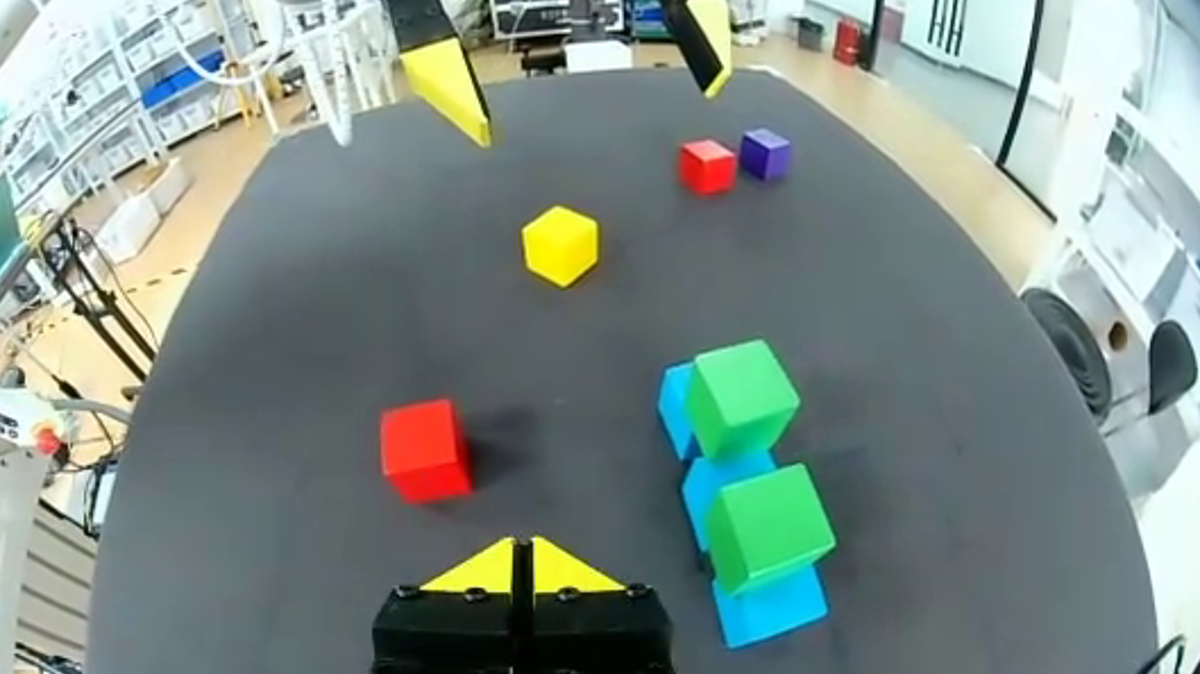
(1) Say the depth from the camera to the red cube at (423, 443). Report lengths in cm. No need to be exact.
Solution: ~18 centimeters
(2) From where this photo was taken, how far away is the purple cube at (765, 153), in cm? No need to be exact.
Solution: ~32 centimeters
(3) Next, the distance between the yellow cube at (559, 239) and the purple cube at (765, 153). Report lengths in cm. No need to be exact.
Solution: ~20 centimeters
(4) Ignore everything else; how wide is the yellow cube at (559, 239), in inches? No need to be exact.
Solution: ~2 inches
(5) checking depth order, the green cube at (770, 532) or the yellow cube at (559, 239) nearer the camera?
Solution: the green cube
